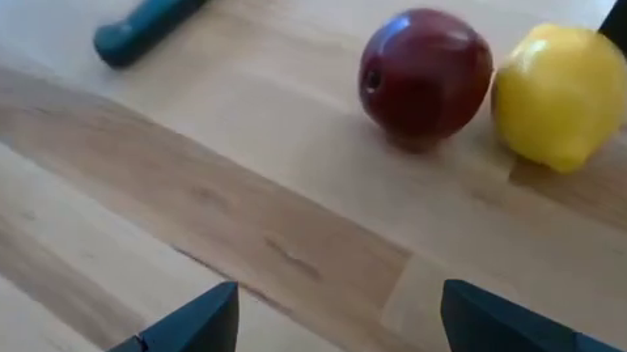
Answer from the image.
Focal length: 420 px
**Question:** In a left-right flipped copy of this picture, which side would the yellow lemon near (x=559, y=87) be on relative to the red fruit near (x=426, y=60), right or left?
Options: left | right
**Answer:** left

**Question:** Would sliding the yellow lemon near (x=559, y=87) a little rightward in the image bring it nearer to the red fruit near (x=426, y=60)?
Options: yes | no
**Answer:** no

